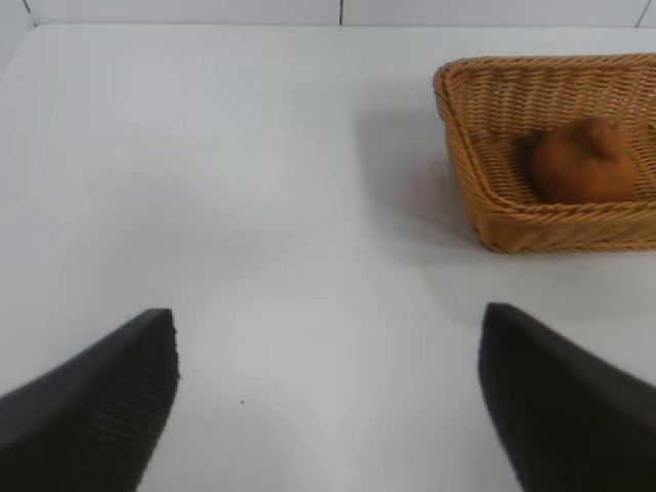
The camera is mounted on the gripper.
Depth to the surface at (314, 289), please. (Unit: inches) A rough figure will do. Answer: 17 inches
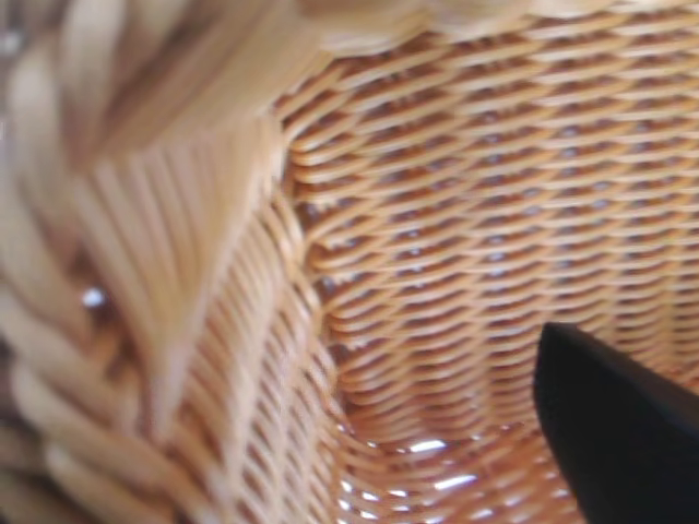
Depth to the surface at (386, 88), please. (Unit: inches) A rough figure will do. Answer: 5 inches
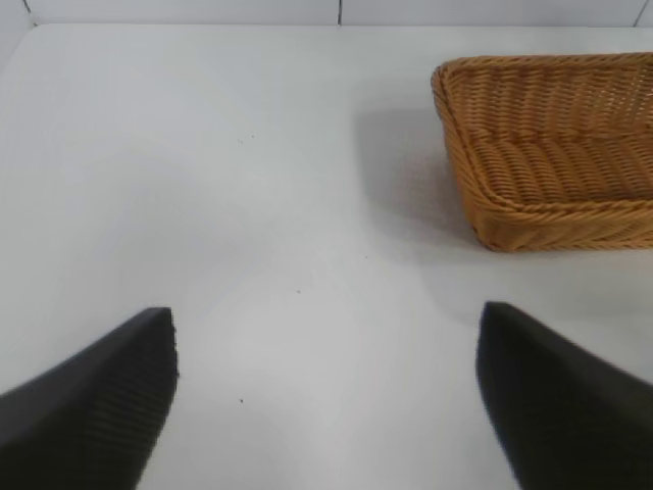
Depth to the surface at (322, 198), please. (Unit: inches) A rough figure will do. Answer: 19 inches
